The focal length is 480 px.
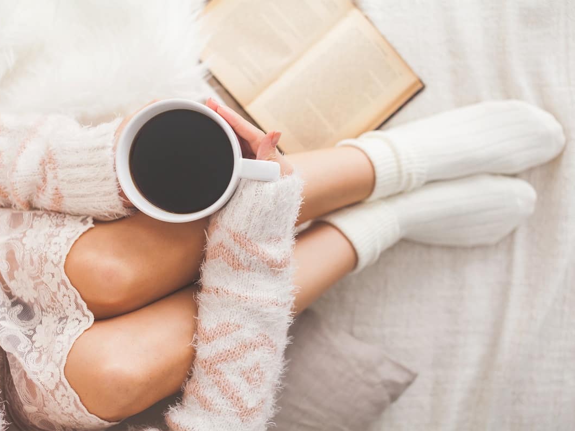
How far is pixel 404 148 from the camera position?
0.85 m

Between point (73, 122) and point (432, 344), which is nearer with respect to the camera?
point (73, 122)

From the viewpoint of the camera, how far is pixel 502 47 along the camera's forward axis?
910mm

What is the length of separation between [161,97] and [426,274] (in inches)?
23.0

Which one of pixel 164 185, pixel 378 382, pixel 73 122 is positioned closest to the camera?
pixel 164 185

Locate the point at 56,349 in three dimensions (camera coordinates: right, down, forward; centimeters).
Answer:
(-29, 17, 59)

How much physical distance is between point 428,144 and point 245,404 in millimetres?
545

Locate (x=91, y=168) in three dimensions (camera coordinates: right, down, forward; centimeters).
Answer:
(-25, -6, 60)

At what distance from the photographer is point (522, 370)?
0.89 meters

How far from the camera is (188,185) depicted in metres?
0.56

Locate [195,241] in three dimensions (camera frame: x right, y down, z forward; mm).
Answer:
(-129, 36, 668)

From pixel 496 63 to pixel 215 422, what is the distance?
81 centimetres

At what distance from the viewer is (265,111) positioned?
0.89m

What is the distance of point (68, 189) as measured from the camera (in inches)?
23.8

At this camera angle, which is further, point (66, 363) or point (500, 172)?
point (500, 172)

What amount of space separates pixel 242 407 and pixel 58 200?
36cm

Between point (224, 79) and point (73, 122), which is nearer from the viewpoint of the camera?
point (73, 122)

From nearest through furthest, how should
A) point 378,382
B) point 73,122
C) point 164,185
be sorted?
point 164,185, point 73,122, point 378,382

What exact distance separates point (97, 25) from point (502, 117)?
740mm

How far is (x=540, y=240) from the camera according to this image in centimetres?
91

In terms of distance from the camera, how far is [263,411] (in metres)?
0.65

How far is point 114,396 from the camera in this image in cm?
58

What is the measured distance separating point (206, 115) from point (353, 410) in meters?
0.56
